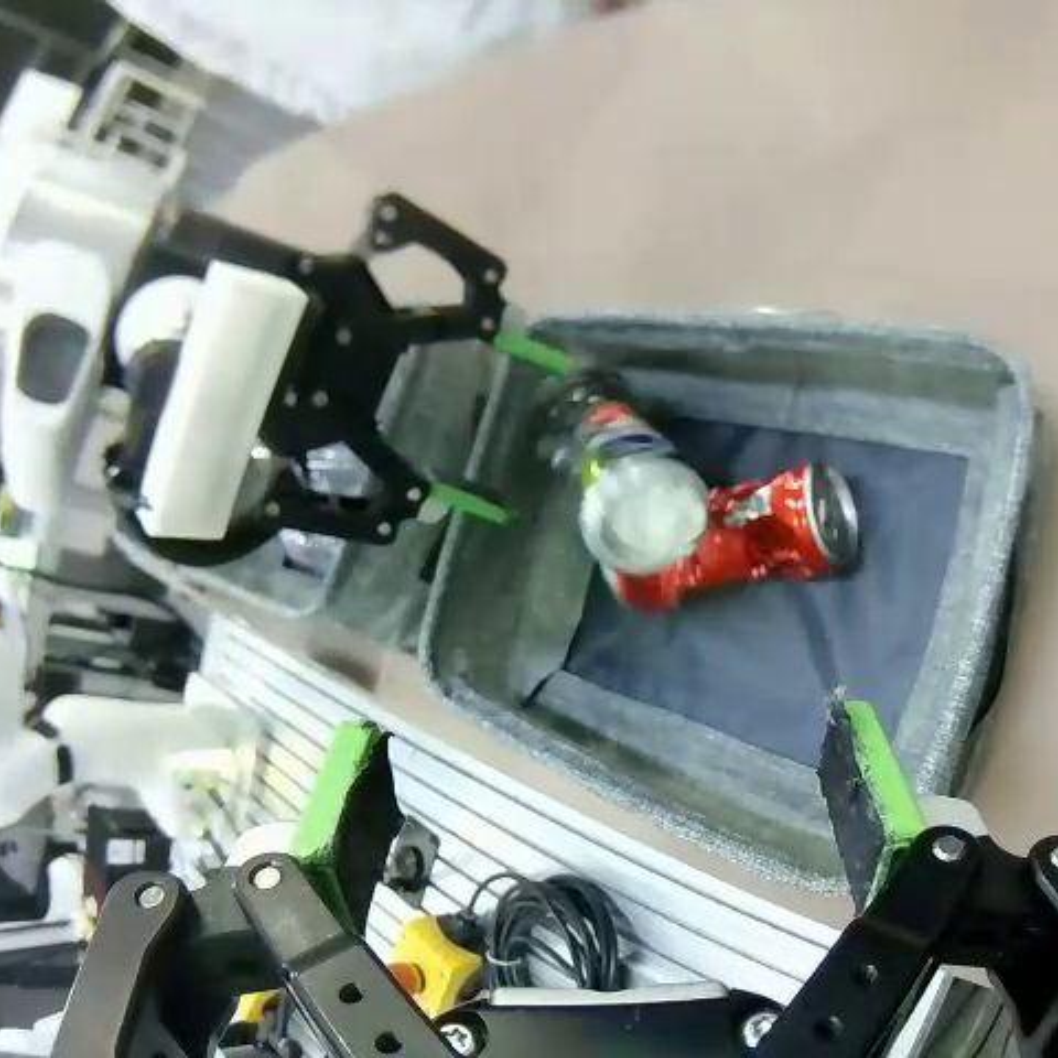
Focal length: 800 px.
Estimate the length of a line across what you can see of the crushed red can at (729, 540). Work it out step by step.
True size ~ 4.8 cm
Edges: (717, 487), (740, 581)
Size in the image = sqrt((740 - 717)**2 + (581 - 487)**2) = 97 px
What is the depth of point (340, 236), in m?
0.79
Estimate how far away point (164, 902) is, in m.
0.08
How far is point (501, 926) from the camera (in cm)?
62.5
